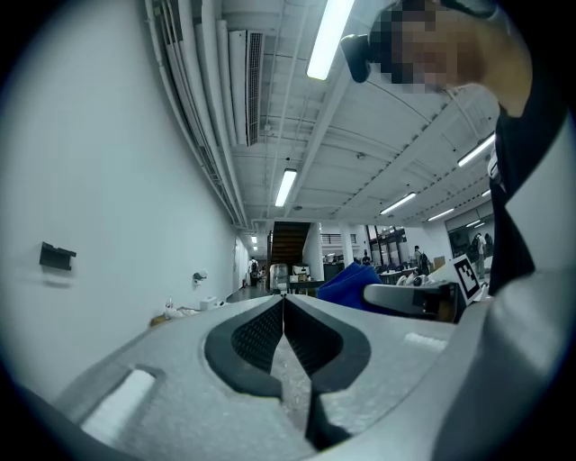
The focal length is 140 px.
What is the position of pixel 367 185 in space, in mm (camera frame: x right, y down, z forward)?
(1957, -1010, 2835)

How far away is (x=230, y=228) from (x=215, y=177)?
82.36 inches

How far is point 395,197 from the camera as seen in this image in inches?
129.63

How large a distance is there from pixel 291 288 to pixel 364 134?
131.54 inches

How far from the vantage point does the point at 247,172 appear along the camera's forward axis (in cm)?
243.9

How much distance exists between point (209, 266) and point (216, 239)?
656 mm

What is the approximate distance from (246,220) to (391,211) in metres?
4.495

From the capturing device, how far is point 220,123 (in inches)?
45.42

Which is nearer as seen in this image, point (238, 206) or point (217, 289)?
point (217, 289)

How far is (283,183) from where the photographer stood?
2245 mm

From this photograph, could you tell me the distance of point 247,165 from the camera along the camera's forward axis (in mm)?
2252

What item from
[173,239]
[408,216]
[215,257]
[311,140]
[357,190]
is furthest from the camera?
[408,216]

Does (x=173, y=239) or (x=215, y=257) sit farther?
(x=215, y=257)

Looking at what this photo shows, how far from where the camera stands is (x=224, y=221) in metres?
3.355

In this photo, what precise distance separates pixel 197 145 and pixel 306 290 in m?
3.724

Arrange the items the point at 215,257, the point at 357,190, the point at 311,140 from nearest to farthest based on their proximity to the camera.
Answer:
the point at 311,140, the point at 215,257, the point at 357,190

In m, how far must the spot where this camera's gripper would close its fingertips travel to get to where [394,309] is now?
0.125

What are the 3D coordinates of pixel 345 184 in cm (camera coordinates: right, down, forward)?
(139.0, -100.3, 288.3)

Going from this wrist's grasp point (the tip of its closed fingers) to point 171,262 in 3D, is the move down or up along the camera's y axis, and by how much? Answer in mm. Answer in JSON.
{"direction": "down", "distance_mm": 319}

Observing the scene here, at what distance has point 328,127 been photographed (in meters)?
1.582

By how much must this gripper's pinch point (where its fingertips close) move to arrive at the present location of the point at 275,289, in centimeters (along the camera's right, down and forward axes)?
(-28.0, 196.8, 414.0)

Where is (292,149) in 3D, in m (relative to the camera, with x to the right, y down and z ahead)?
(0.137, -1.217, 1.954)

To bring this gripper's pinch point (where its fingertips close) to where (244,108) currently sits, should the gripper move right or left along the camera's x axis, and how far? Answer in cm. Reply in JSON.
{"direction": "left", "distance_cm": 42.7}

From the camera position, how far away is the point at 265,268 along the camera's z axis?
543.7 centimetres

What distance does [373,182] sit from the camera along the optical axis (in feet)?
8.871

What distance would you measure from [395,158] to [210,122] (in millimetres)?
3006

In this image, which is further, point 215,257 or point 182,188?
point 215,257
